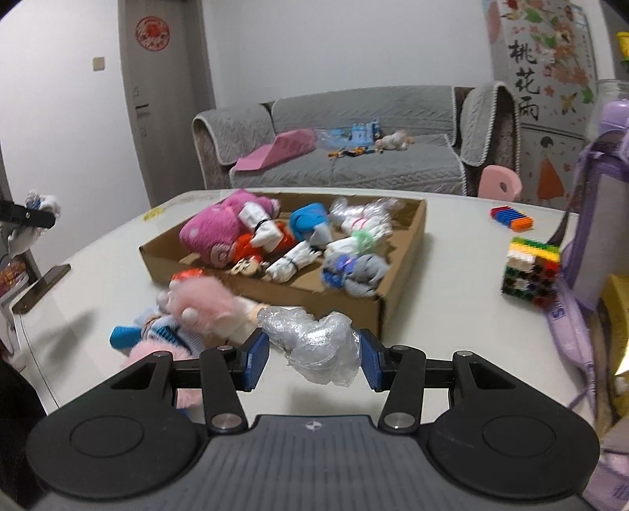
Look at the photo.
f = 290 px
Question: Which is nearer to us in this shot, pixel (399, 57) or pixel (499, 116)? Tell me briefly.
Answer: Pixel (499, 116) is nearer the lens.

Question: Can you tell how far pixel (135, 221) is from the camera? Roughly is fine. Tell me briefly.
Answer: About 0.7 meters.

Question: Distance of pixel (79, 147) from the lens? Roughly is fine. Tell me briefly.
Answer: 1.1 meters from the camera.

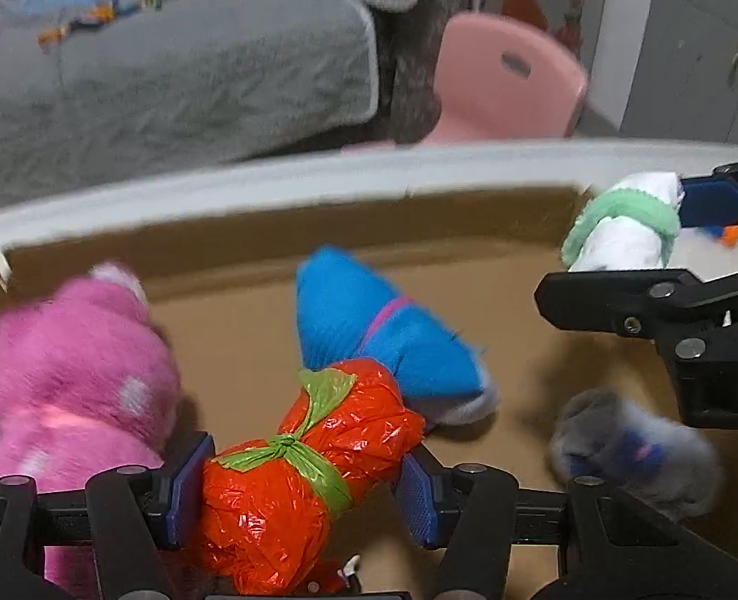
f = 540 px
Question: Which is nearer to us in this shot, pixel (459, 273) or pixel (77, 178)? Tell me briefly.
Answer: Pixel (459, 273) is nearer the lens.

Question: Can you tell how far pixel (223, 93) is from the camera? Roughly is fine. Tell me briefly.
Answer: About 0.9 meters.

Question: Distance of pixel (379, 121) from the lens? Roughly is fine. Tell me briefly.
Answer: 1.0 meters from the camera.

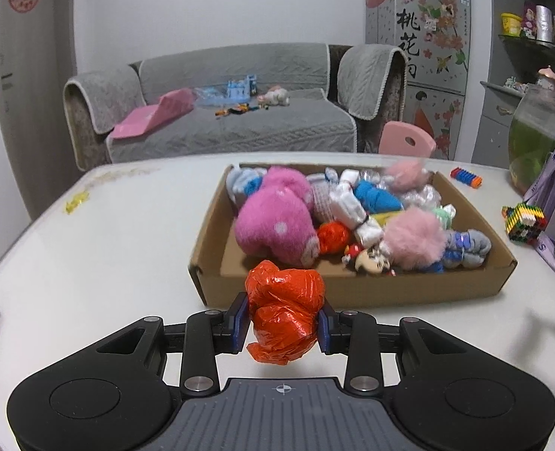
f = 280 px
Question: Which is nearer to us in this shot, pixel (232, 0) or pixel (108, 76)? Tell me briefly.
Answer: Pixel (108, 76) is nearer the lens.

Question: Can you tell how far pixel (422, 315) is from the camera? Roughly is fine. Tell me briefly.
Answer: About 0.2 meters.

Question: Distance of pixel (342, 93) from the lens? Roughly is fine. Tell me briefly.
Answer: 1.3 meters from the camera.

